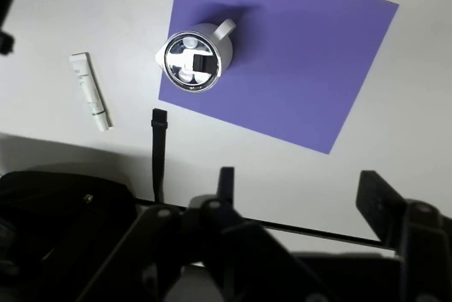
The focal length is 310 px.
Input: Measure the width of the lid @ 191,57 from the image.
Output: 8.0 centimetres
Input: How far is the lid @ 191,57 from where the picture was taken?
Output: 44.0 centimetres
